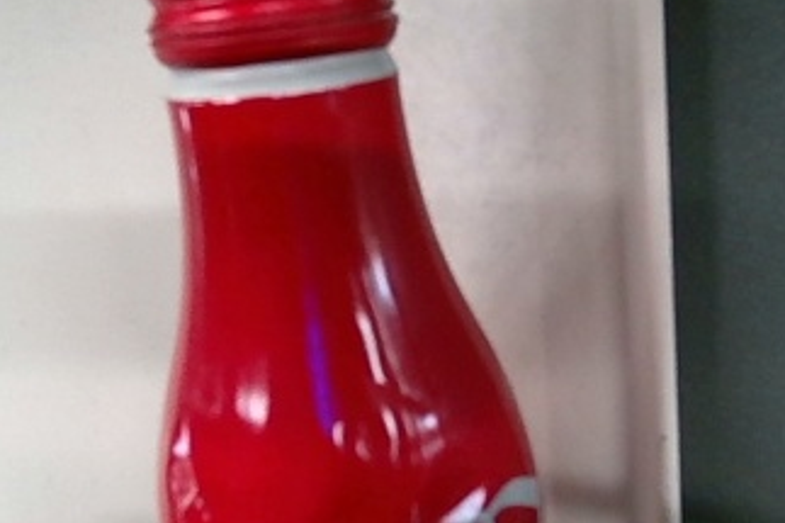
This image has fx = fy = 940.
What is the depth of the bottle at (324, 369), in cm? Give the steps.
True size ≈ 3.6 cm
Edge pixels: (174, 377), (496, 360)
Size in the image = √((496 − 174)² + (377 − 360)²) = 322 px
Depth = focal length × true size / size in the image = 940 × 3.6 / 322 = 10.5 cm
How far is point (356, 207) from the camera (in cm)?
9.8
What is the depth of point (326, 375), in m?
0.097
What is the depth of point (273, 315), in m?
0.097
